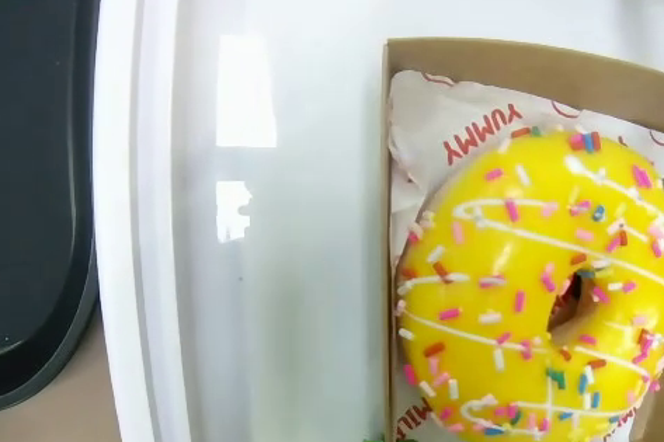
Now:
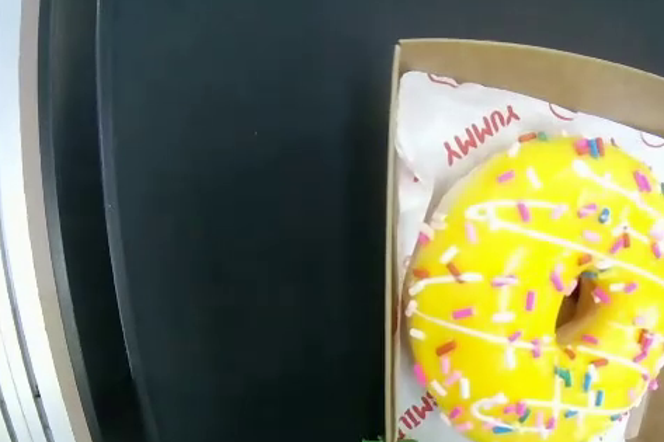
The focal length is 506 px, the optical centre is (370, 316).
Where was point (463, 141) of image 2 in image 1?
moved
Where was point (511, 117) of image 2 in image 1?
moved
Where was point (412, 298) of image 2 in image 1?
moved
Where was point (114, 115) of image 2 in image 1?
out of view
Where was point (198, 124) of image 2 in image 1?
out of view
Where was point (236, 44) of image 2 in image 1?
out of view
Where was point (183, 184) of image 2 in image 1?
out of view
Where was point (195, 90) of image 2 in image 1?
out of view
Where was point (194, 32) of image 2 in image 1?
out of view
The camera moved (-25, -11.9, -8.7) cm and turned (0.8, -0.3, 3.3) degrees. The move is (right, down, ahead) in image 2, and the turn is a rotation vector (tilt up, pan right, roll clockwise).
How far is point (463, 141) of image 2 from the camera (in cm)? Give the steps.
Same point in image 1: it moved, so can't triangulate
Estimated depth ≈ 12.7 cm
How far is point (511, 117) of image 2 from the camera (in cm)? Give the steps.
Same point in image 1: it moved, so can't triangulate
Estimated depth ≈ 12.9 cm
